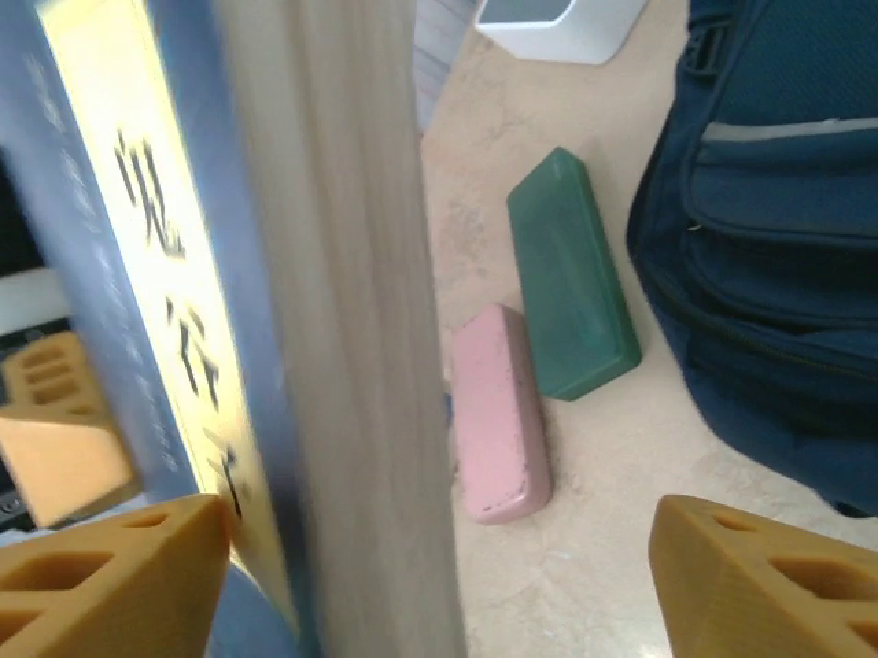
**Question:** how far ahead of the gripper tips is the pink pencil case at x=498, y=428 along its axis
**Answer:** 24.7 centimetres

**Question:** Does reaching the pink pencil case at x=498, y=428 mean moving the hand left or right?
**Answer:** right

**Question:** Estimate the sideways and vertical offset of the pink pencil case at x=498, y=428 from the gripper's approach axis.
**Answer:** right by 3.9 centimetres / down by 16.2 centimetres

